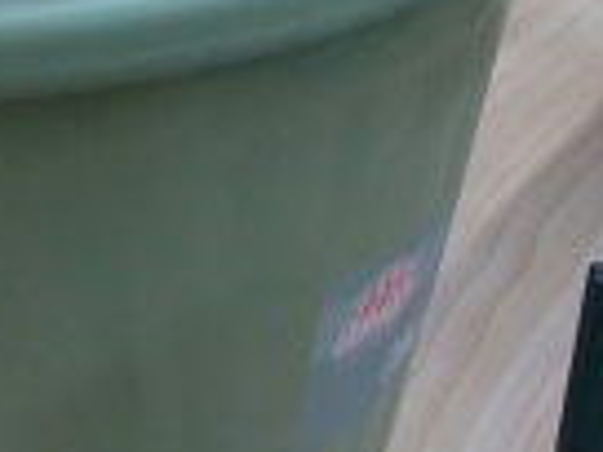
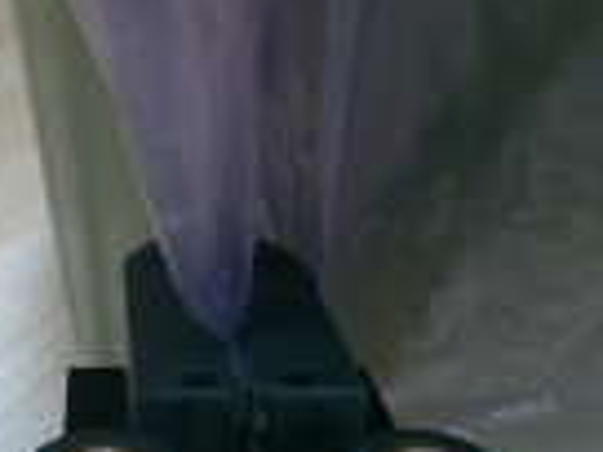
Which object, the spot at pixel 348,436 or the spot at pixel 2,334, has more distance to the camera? Of the spot at pixel 348,436 and the spot at pixel 2,334, the one farther from the camera is the spot at pixel 2,334.
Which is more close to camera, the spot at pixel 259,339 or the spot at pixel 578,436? Comparing the spot at pixel 259,339 and the spot at pixel 578,436, the smaller distance from the camera belongs to the spot at pixel 259,339.
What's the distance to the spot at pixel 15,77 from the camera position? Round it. The camera depth at the spot at pixel 15,77 is 24 centimetres.
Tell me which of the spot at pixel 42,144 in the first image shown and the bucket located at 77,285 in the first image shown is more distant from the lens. Of the spot at pixel 42,144 in the first image shown and the bucket located at 77,285 in the first image shown, the more remote from the camera is the bucket located at 77,285 in the first image shown.
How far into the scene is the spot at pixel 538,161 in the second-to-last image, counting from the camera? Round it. The distance between the camera and the spot at pixel 538,161 in the second-to-last image comes out to 45 centimetres.
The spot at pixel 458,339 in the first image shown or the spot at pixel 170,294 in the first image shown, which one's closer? Between the spot at pixel 458,339 in the first image shown and the spot at pixel 170,294 in the first image shown, the nearer to the camera turns out to be the spot at pixel 170,294 in the first image shown.
